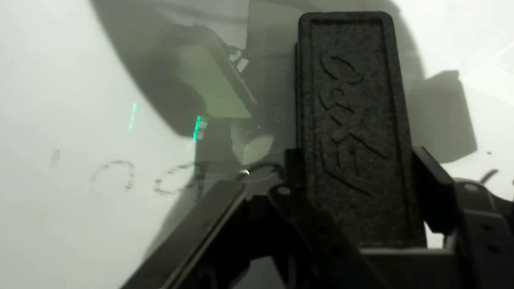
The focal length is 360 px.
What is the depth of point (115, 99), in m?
0.190
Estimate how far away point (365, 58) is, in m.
0.170
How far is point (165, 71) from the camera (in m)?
0.197
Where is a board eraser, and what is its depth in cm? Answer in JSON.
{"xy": [353, 104], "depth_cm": 16.0}
